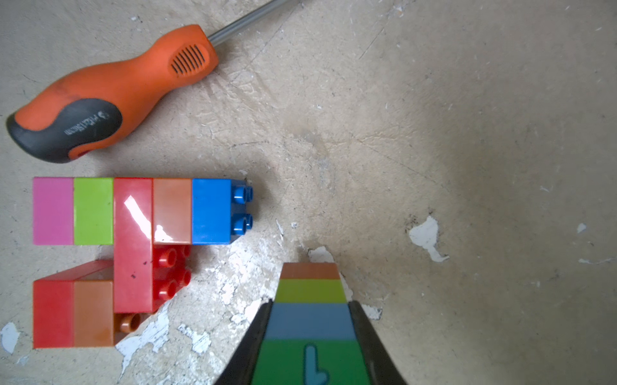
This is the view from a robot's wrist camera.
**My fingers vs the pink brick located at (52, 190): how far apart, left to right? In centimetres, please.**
Estimate: 12.6 centimetres to the left.

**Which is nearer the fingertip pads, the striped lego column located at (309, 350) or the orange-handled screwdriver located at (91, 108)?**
I'd say the striped lego column.

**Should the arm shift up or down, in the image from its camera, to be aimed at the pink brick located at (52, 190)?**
Should be up.

